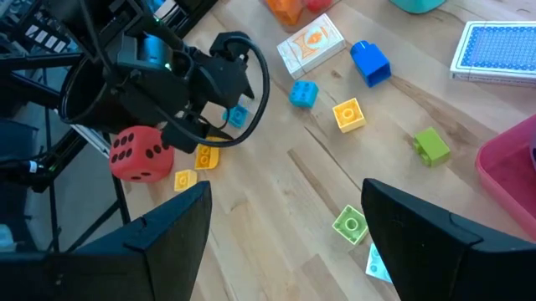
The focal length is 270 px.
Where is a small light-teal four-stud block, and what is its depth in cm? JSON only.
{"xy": [304, 91], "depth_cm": 39.1}
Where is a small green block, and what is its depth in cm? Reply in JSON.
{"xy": [350, 226], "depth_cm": 30.6}
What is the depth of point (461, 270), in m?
0.060
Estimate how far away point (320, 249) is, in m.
0.331
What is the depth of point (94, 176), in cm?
223.1
